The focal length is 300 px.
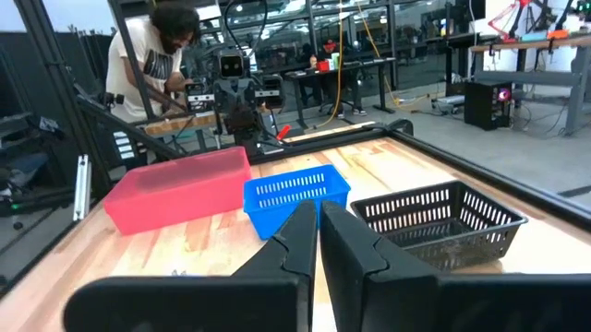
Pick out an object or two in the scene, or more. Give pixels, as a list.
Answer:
- person [148, 55]

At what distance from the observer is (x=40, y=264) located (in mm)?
468

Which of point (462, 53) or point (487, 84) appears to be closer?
point (487, 84)

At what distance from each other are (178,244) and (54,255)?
21.6 cm

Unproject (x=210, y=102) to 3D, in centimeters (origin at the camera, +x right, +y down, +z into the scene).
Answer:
(-16.2, -11.9, 58.2)

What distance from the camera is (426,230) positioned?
1.274 feet

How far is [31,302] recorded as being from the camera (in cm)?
38.4

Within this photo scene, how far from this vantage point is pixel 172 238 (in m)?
0.481

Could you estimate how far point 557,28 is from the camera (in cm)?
278.7

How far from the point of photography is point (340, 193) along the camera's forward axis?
1.375ft

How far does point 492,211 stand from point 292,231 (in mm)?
354

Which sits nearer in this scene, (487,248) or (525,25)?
(487,248)

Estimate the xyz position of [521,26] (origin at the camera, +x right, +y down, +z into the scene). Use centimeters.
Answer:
(229.8, -139.6, 300.2)

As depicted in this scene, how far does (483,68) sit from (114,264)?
4.055 meters

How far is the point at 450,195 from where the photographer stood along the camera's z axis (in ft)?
1.287

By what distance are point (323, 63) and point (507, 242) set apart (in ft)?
11.190

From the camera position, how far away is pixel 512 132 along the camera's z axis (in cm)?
285.4
